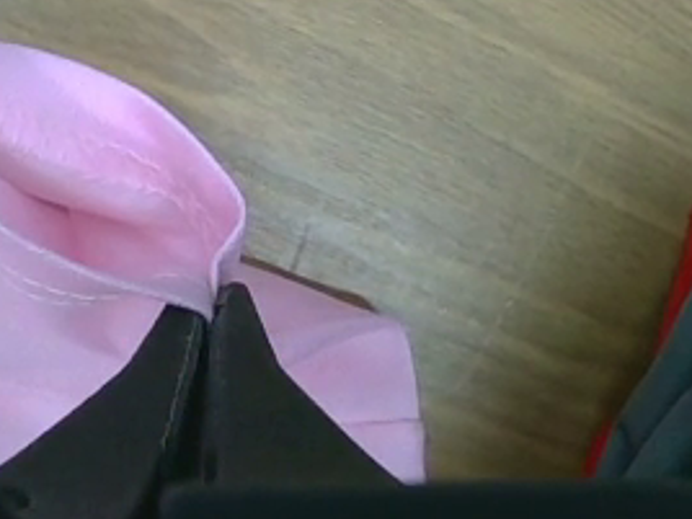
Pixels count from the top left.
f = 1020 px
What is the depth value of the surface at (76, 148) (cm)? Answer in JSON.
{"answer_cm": 18.1}
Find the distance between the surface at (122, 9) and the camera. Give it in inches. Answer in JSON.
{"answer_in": 8.0}
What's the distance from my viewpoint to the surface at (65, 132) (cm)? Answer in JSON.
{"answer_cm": 18.1}
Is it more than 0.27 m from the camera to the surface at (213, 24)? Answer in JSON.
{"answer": false}
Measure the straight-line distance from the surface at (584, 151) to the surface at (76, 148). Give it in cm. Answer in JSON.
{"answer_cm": 11.3}
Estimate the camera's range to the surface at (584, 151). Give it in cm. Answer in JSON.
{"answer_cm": 22.9}
